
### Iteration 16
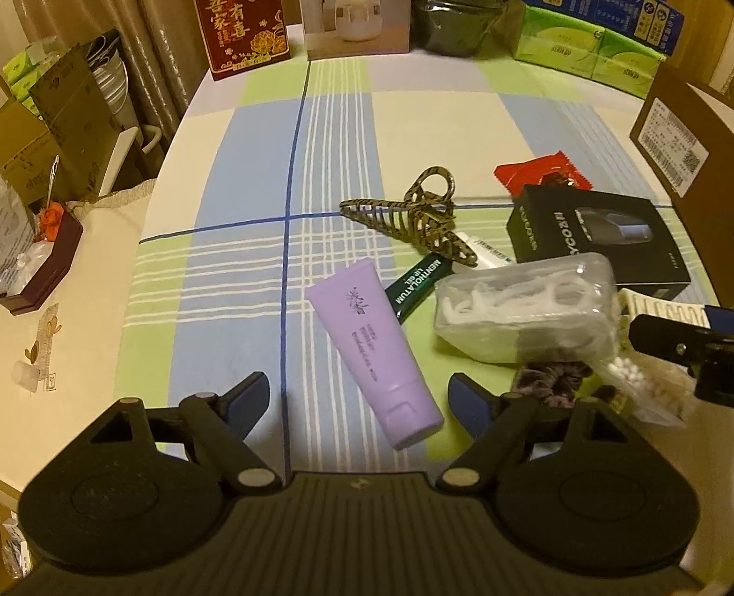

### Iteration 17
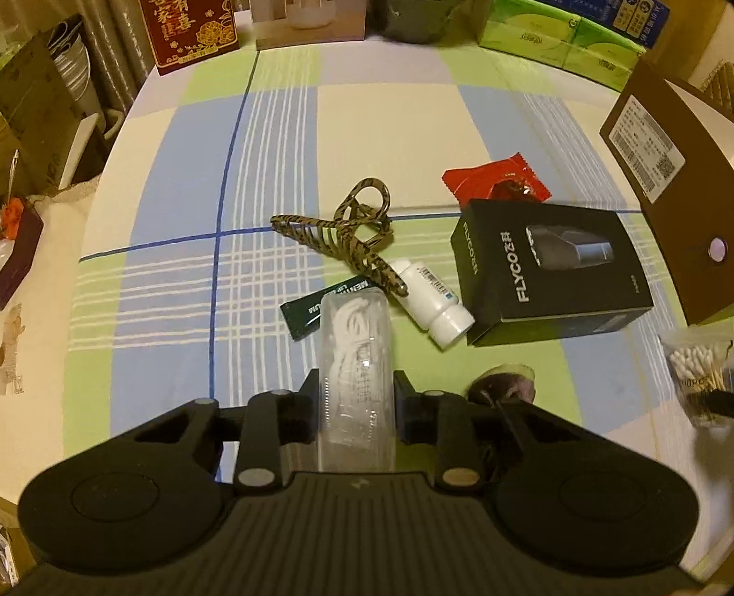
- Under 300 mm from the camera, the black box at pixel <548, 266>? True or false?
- true
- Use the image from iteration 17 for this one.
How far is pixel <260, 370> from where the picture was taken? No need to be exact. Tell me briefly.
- I'd estimate 188 mm.
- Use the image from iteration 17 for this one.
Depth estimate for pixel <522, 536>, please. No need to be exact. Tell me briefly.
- 43 mm.
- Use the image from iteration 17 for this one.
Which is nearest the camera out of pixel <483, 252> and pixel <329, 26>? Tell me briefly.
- Pixel <483, 252> is nearer the lens.
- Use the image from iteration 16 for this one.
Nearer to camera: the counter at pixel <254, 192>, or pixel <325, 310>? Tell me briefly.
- Pixel <325, 310> is nearer the lens.
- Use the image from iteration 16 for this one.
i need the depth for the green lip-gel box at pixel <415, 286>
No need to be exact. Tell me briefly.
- It's roughly 205 mm from the lens.
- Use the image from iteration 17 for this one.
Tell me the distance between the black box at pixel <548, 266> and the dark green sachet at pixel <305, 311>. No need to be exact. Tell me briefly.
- It's about 141 mm.
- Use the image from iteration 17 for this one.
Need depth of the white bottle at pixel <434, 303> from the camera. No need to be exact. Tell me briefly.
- That's 185 mm.
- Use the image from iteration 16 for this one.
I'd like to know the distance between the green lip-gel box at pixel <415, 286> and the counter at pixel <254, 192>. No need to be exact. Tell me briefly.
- My estimate is 148 mm.
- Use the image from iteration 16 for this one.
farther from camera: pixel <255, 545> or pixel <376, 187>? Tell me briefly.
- Pixel <376, 187>, I'd say.
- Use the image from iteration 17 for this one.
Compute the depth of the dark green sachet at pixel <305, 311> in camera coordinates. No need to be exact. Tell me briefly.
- Maybe 198 mm.
